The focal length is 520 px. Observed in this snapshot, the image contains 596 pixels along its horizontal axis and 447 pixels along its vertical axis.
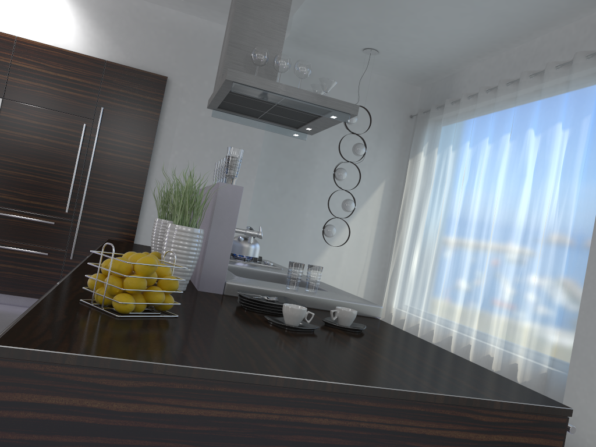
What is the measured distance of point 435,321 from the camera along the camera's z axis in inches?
223

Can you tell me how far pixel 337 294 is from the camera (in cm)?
247

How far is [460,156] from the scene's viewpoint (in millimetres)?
5764

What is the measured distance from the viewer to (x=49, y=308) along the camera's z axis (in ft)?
4.10

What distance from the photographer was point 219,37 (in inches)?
214

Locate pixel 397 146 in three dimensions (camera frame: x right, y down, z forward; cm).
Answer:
(135, -105, 702)

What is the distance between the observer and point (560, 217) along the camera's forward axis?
4209mm

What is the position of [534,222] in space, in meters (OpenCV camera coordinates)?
(2.05, -0.01, 4.49)

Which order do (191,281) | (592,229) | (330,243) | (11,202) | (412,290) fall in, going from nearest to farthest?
(191,281)
(592,229)
(11,202)
(412,290)
(330,243)

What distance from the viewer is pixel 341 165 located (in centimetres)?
679

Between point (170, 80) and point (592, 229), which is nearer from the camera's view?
point (592, 229)

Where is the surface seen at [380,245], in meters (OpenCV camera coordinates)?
(1.12, 0.30, 6.99)

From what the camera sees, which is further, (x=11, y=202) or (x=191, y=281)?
(x=11, y=202)

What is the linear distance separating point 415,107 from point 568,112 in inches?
115

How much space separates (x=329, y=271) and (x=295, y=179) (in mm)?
1285

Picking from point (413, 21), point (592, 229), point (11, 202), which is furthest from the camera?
point (413, 21)

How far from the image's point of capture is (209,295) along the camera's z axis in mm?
1983

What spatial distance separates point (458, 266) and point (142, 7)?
13.7 ft

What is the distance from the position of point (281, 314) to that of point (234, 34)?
238 cm

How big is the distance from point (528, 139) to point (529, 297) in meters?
1.47

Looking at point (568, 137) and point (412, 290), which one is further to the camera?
point (412, 290)

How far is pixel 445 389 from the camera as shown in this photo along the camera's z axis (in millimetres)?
1200

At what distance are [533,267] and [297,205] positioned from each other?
10.0 feet
